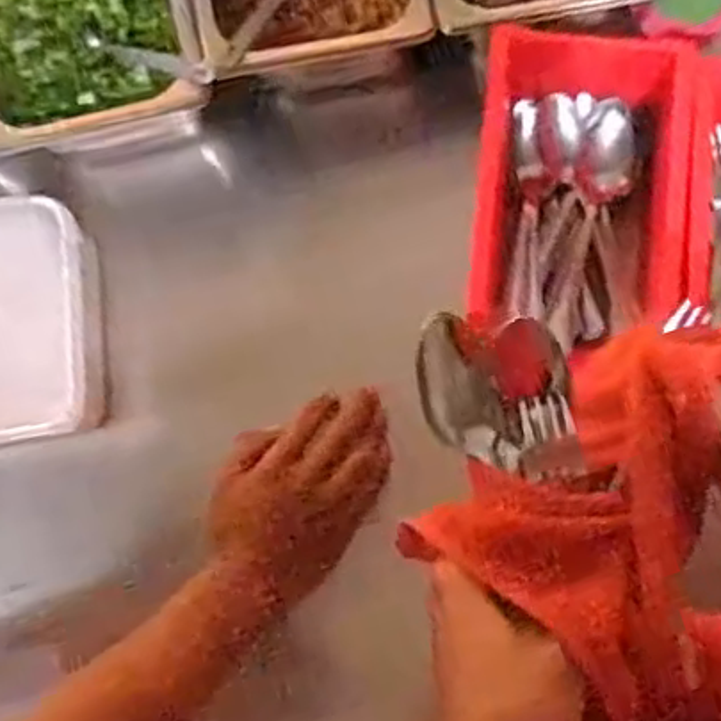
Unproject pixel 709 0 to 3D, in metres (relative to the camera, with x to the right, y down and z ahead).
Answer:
(0.257, -0.266, 0.720)

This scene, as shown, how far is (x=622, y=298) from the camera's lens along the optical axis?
726mm

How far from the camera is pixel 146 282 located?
87.7 centimetres

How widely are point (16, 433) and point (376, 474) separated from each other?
0.243 m

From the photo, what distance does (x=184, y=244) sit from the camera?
2.883 ft

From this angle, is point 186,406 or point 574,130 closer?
point 574,130

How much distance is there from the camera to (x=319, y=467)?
0.738 m

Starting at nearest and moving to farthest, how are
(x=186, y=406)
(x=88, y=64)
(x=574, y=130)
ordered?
1. (x=574, y=130)
2. (x=88, y=64)
3. (x=186, y=406)

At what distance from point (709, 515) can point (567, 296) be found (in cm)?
29.8

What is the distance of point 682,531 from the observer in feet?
1.470

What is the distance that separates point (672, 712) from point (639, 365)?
15.7 cm

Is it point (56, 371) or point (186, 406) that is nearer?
point (56, 371)

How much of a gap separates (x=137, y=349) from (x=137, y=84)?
221 mm

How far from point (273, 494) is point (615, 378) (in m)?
0.325

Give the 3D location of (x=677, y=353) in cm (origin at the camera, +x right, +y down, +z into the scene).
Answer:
(15.1, -0.3, 46.9)

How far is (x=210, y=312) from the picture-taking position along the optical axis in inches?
35.15

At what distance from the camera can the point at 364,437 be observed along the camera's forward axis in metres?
0.745

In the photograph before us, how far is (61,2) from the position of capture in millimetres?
792

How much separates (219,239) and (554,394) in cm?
49.3

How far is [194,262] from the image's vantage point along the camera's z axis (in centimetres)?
88.4

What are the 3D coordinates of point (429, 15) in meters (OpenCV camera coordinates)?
(0.050, -0.239, 0.705)

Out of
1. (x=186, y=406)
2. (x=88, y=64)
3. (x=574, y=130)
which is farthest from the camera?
(x=186, y=406)
